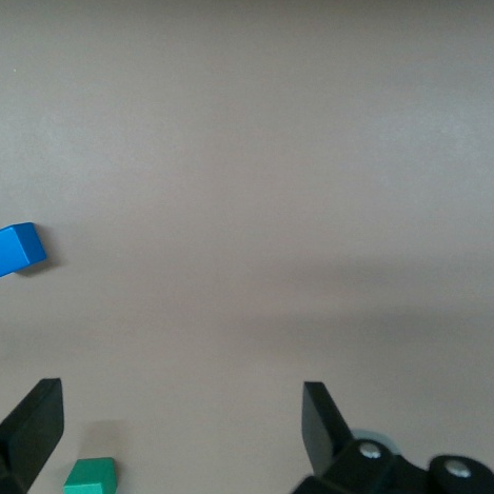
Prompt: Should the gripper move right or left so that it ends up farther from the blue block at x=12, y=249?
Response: right

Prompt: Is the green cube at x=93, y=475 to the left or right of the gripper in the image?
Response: left

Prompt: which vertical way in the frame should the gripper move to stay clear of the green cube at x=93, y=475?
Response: up

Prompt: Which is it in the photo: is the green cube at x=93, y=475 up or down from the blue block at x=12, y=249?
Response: down

